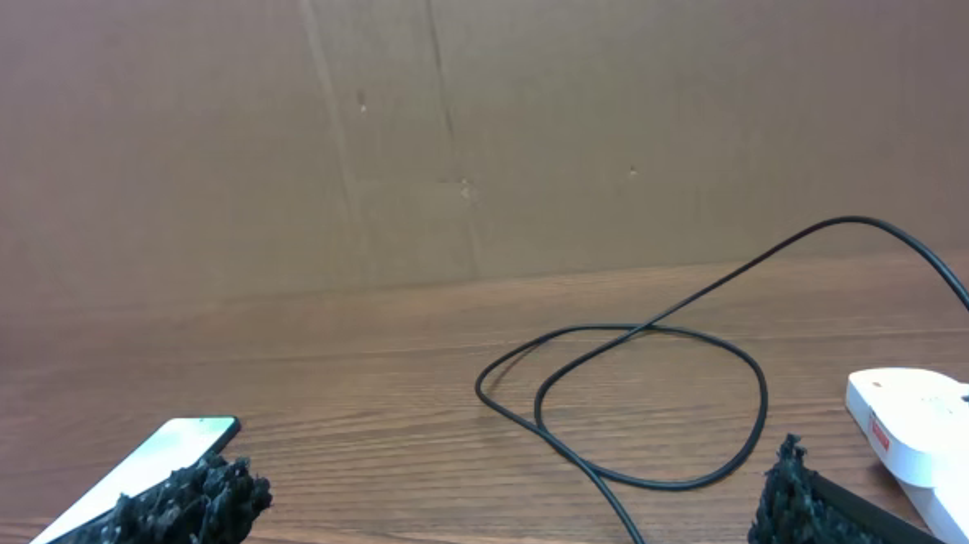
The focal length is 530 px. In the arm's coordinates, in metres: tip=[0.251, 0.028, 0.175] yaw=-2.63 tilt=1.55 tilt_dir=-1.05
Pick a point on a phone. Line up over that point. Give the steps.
Phone: at (188, 438)
Spot straight below the gripper: below the image
Offset right in the image ≈ -0.299 m
Offset up in the image ≈ 0.268 m
Image right, in the arm's axes = (cos(yaw), sin(yaw)) = (cos(-2.63), sin(-2.63)) = (-0.872, -0.490)
Image up, in the arm's axes = (-sin(yaw), cos(yaw)) = (0.490, -0.872)
Move = offset right * image right + offset up * image up = -0.299 * (-0.872, -0.490) + 0.268 * (0.490, -0.872) = (0.392, -0.087) m
New position = tip + move = (0.251, 0.028) + (0.392, -0.087) = (0.643, -0.059) m
Distance to move = sqrt(0.392^2 + (-0.087)^2) = 0.402 m
Lined up before moving (within 0.02 m)? 0.402 >= 0.02, so no
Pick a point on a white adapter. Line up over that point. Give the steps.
White adapter: at (958, 451)
Spot straight below the gripper: below the image
Offset right in the image ≈ 0.199 m
Offset up in the image ≈ 0.128 m
Image right, in the arm's axes = (cos(yaw), sin(yaw)) = (cos(-2.63), sin(-2.63)) = (-0.872, -0.490)
Image up, in the arm's axes = (-sin(yaw), cos(yaw)) = (0.490, -0.872)
Move = offset right * image right + offset up * image up = 0.199 * (-0.872, -0.490) + 0.128 * (0.490, -0.872) = (-0.111, -0.209) m
New position = tip + move = (0.251, 0.028) + (-0.111, -0.209) = (0.140, -0.181) m
Distance to move = sqrt((-0.111)^2 + (-0.209)^2) = 0.237 m
Lined up before moving (within 0.02 m)? 0.237 >= 0.02, so no
